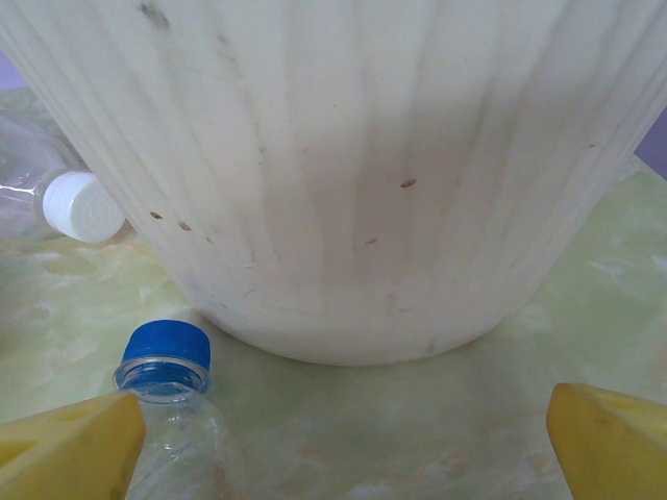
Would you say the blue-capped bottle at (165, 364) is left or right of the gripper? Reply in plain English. With respect to the fingers, the blue-capped bottle at (165, 364) is located on the left.
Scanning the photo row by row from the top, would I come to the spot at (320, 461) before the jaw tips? No.
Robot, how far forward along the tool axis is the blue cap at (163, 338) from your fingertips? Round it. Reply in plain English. Ignoring sideways offset, the blue cap at (163, 338) is ahead of the fingertips along the gripper's axis by 5 centimetres.
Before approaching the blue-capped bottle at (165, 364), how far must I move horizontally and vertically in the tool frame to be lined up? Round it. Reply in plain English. The sideways and vertical offset from the gripper's axis to the blue-capped bottle at (165, 364) is 6 centimetres to the left and 2 centimetres down.
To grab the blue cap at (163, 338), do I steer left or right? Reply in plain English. Relative to the end effector, the blue cap at (163, 338) falls on the left.
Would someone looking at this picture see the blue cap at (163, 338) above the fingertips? Yes.
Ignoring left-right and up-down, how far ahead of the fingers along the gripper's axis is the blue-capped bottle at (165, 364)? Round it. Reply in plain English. For the fingertips to be even with the blue-capped bottle at (165, 364), the arm must advance 4 centimetres.
